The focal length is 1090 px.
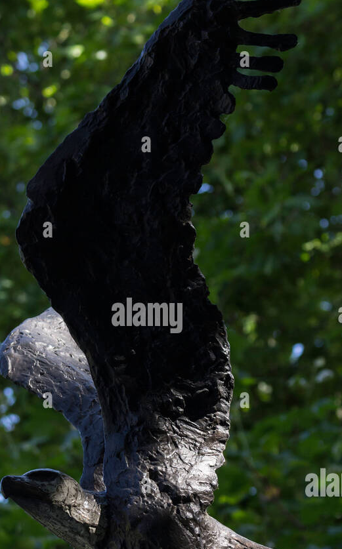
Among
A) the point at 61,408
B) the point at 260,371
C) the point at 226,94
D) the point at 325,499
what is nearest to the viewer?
the point at 226,94

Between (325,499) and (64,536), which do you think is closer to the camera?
(64,536)

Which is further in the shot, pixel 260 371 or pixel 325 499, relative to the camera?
pixel 260 371

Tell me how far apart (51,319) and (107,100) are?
0.99m

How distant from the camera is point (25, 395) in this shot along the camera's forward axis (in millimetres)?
7568

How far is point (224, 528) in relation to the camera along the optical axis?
2.67m

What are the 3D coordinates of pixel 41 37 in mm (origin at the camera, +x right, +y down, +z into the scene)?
(-1132, -2056, 9572)

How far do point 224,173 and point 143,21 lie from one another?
119 cm

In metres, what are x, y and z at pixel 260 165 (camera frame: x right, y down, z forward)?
(0.63, -0.76, 7.65)

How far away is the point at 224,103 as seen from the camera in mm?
2414

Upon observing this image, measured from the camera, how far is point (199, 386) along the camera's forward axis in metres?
2.71

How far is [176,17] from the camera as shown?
2381 millimetres

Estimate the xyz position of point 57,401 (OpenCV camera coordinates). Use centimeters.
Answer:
(-32, 35, 299)

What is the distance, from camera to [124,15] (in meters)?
7.58

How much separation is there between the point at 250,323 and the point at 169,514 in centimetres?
528

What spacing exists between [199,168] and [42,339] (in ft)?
2.99

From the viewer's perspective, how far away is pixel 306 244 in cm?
749

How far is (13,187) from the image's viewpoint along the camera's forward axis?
881 cm

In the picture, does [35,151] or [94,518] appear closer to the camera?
[94,518]

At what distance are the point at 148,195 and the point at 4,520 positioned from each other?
439 cm

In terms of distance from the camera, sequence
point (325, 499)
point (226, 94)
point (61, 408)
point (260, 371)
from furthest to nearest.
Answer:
point (260, 371) > point (325, 499) > point (61, 408) > point (226, 94)

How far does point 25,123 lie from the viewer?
30.6 ft

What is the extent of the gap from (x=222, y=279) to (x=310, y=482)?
1464mm
